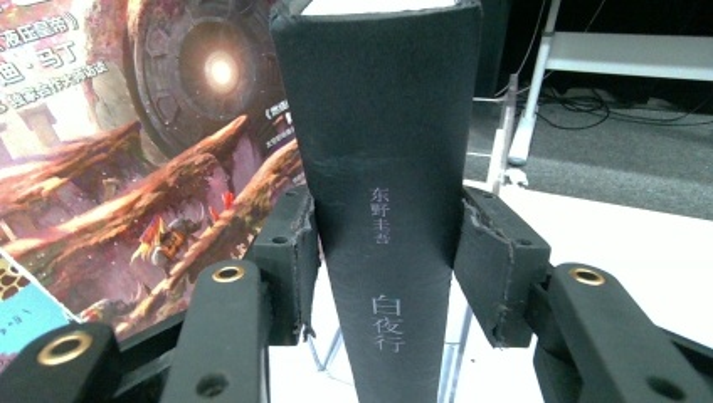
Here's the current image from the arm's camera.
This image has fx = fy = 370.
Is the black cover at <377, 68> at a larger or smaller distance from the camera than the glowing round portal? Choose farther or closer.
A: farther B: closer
B: closer
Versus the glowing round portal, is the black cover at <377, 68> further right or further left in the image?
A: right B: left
A: right
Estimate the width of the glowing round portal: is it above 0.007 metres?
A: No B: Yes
B: Yes
